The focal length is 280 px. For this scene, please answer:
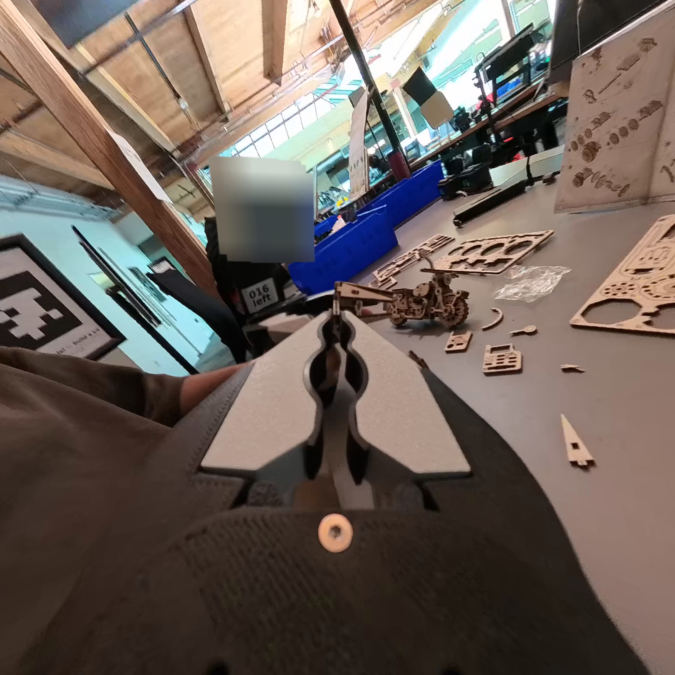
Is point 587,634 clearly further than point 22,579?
No

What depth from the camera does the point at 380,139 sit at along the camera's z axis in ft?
15.365

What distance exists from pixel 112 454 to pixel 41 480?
0.057 m

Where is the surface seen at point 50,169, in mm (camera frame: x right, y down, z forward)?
(-3867, -2254, 3810)

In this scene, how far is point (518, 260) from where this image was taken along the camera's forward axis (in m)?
0.357

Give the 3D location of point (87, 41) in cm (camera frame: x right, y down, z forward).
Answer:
(-243.6, -288.0, 275.4)

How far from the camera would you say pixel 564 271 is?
0.280 metres

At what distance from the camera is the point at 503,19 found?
14.903ft

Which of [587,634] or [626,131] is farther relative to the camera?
[626,131]

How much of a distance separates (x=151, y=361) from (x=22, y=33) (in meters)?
3.232

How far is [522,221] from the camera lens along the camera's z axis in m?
0.444

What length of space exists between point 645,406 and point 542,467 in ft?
0.216

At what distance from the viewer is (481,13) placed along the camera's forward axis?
4732 millimetres

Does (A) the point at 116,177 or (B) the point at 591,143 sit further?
(A) the point at 116,177

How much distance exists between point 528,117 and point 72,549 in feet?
8.748

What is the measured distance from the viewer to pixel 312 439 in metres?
0.071

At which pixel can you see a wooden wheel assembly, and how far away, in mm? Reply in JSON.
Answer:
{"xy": [359, 292], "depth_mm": 205}

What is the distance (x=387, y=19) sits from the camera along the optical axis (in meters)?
4.926

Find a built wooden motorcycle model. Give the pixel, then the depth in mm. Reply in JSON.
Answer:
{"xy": [427, 304], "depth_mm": 335}
